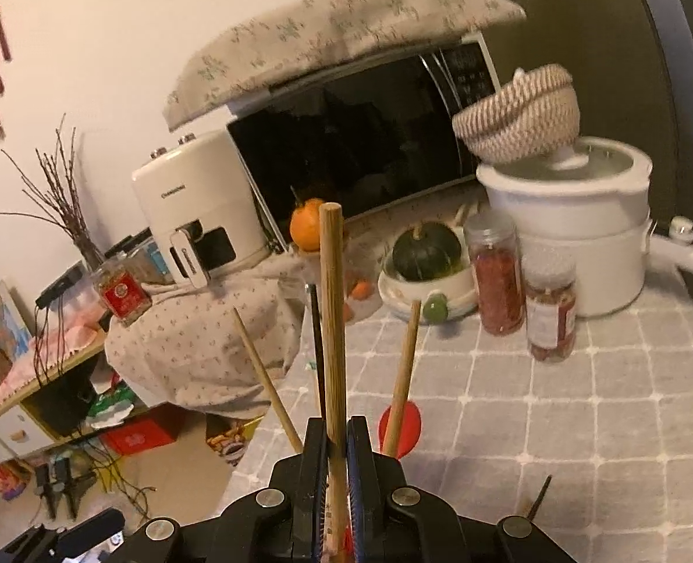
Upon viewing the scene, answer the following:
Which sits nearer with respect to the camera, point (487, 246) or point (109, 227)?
point (487, 246)

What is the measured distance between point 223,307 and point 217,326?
0.128ft

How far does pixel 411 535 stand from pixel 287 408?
0.41 meters

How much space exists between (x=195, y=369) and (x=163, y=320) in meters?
0.12

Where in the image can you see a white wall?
(115, 44)

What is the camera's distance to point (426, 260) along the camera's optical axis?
0.47 m

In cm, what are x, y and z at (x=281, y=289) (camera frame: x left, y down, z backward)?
(11.9, 1.4, -65.2)

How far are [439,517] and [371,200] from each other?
56.9 centimetres

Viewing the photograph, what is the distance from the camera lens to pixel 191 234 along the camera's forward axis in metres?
0.62

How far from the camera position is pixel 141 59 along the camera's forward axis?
684 millimetres

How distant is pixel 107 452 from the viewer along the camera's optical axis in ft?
2.91

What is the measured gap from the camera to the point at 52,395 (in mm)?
783

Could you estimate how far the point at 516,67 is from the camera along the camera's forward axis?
67.6cm

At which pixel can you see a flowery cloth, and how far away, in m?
(336, 28), 0.449 m

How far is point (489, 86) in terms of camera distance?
51.6 cm

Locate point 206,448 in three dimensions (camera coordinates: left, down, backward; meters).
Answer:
(0.395, 0.455, -0.868)

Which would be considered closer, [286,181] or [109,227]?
[286,181]

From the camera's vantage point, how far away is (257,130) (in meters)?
0.53

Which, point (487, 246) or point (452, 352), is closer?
point (487, 246)
